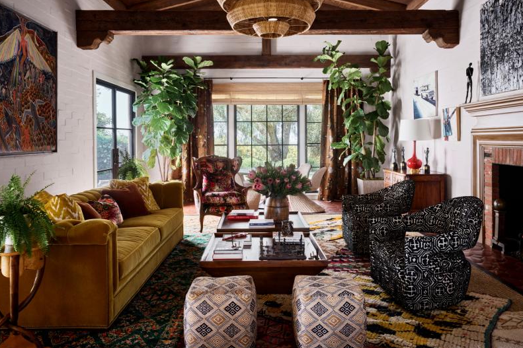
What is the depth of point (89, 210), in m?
3.268
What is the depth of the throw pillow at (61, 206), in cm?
297.9
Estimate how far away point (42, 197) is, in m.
2.965
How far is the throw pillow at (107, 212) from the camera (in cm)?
366.4
